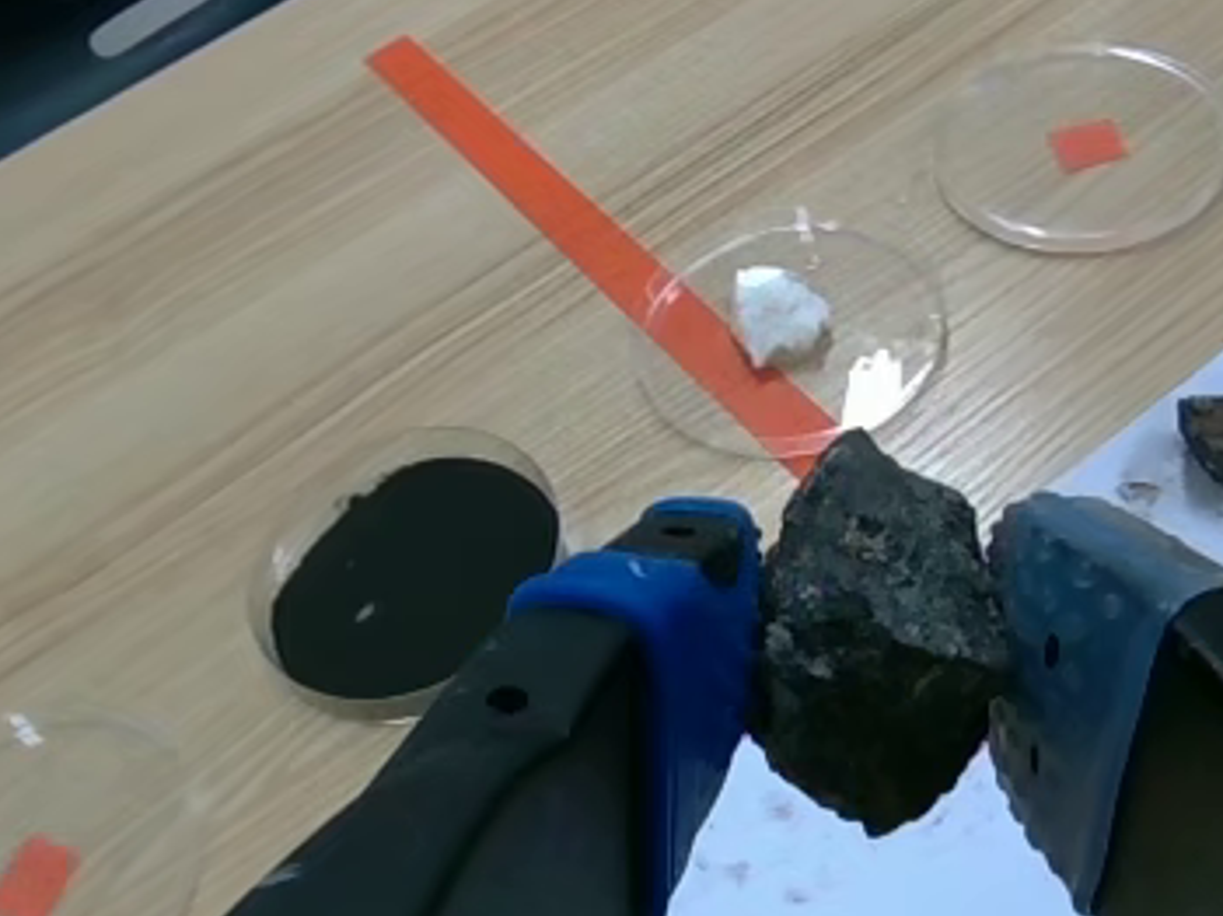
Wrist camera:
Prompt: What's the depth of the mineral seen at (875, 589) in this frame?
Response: approx. 0.141 metres

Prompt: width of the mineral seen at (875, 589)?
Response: approx. 0.027 metres

